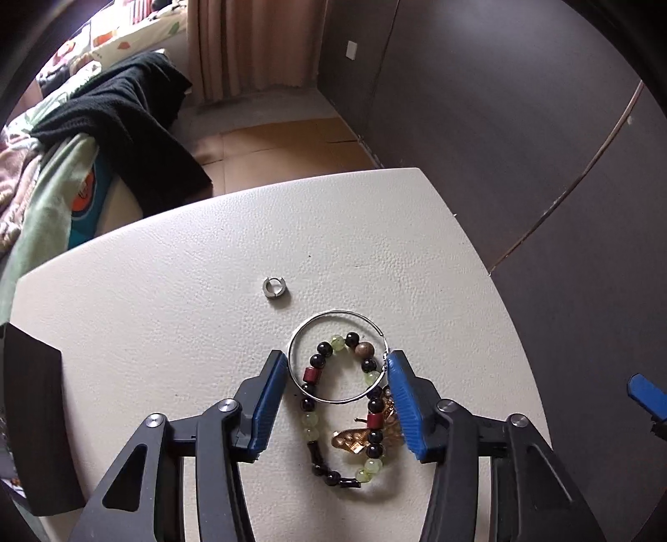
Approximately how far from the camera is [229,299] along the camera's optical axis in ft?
0.441

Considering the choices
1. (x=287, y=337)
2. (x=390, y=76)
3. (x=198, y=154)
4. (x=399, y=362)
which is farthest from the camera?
(x=198, y=154)

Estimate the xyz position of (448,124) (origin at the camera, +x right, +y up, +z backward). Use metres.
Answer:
(0.282, 0.411, -0.497)

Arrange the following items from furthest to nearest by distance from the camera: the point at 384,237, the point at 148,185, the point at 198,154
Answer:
the point at 198,154, the point at 148,185, the point at 384,237

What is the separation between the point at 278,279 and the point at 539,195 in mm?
494

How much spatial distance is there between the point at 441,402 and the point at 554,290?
48.3 centimetres

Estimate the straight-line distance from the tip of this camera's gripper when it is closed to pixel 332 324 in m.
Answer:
0.017

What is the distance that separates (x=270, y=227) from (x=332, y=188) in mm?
56

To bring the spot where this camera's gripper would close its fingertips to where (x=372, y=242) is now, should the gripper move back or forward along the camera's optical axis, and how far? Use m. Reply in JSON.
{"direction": "forward", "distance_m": 0.031}

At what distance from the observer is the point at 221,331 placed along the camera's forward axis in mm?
126

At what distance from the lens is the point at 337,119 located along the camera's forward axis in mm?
1017

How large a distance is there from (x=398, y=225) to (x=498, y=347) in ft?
0.349

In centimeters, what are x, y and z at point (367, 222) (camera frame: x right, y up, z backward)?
(2.1, 4.5, -16.8)

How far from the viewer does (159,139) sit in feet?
1.496

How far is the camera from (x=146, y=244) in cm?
14.2

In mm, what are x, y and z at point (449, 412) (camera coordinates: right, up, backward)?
(37, -40, -71)

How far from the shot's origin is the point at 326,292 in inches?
5.64

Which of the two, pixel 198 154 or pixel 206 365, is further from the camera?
pixel 198 154

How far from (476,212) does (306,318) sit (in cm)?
55.7

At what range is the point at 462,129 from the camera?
465mm

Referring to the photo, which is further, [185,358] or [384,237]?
[384,237]

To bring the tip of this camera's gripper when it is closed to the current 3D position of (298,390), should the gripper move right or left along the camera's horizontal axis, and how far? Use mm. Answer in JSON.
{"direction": "left", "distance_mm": 18}

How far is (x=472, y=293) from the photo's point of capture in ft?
0.500

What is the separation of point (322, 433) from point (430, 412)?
6.0 centimetres

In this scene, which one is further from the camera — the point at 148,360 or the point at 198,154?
the point at 198,154

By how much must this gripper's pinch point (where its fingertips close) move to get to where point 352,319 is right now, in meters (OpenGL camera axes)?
(0.009, 0.019, -0.008)

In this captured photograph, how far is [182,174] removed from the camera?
23.68 inches
